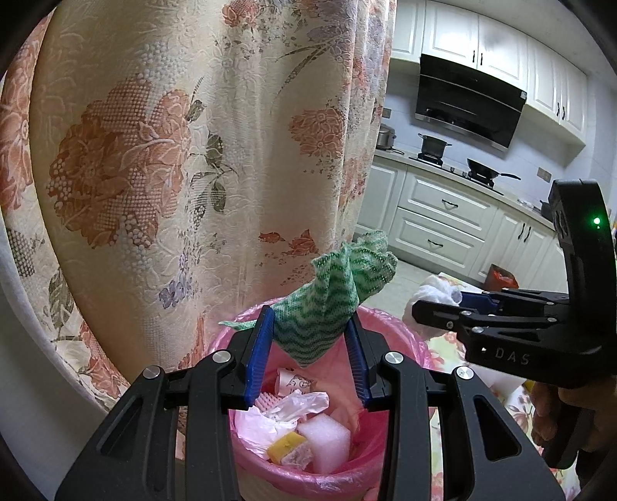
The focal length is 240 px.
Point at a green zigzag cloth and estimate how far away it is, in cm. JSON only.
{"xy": [311, 317], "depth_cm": 10.4}
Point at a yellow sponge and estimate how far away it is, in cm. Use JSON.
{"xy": [284, 446], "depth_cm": 22.2}
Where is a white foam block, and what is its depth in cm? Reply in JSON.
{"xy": [328, 439], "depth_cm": 25.3}
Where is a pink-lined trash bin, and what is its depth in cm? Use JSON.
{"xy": [369, 449], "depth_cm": 20.3}
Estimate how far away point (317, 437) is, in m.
0.254
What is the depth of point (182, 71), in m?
0.090
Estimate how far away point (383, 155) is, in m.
1.544
